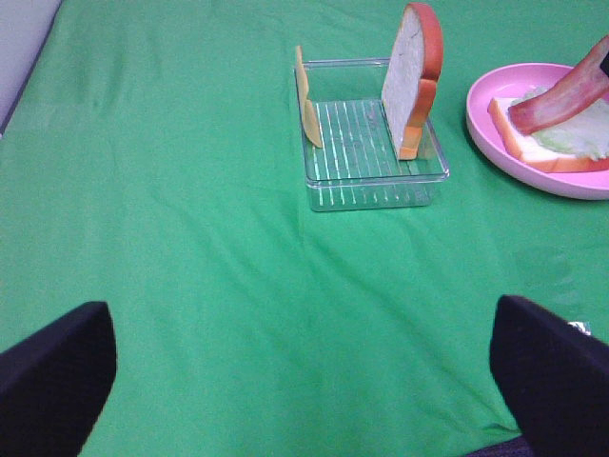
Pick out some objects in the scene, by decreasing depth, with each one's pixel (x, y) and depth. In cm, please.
- pink plate: [512, 80]; 57.5 cm
- bread slice: [525, 149]; 48.4 cm
- bread slice: [409, 89]; 46.3 cm
- ham slice: [587, 81]; 45.3 cm

